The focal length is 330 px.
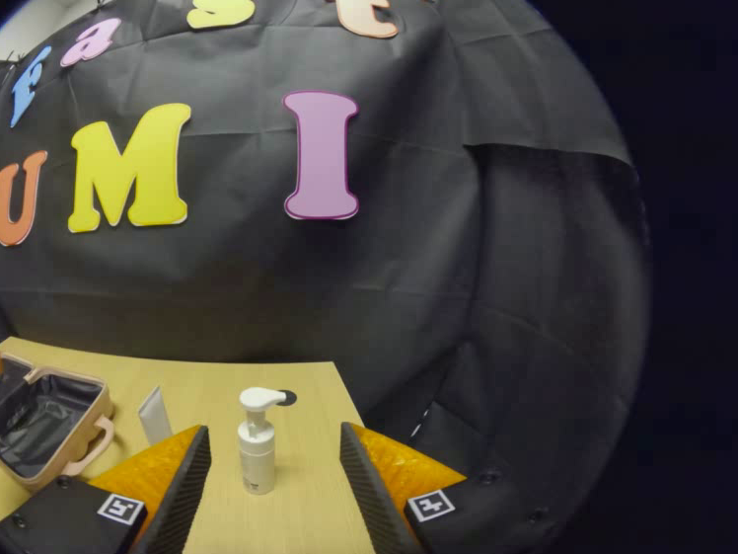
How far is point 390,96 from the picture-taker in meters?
0.728

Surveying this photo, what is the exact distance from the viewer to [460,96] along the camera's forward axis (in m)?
0.821

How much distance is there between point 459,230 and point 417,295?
229mm

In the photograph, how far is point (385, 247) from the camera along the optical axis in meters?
0.808

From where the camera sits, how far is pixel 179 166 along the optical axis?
0.604 metres

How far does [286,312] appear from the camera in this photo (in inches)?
29.78

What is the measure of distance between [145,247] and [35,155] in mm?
502

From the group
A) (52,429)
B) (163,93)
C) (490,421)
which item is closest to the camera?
(52,429)

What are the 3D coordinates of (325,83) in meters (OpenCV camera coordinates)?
(-0.059, -0.538, 0.665)

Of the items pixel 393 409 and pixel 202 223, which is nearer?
pixel 202 223

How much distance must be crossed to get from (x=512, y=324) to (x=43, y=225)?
129.4 centimetres

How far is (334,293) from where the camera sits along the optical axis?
78.5cm

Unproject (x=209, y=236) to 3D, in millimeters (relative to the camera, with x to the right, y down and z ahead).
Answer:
(-343, -111, 652)

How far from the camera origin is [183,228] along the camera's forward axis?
63.6cm

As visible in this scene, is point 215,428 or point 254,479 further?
point 215,428

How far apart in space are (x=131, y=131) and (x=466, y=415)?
1.274m

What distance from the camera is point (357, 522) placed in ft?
1.063

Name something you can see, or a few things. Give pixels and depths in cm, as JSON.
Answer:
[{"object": "suitcase", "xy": [75, 453], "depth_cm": 24.6}, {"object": "pump bottle", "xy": [257, 453], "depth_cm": 31.4}, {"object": "table", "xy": [275, 551], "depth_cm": 24.4}, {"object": "tube", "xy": [154, 416], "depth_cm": 29.7}]
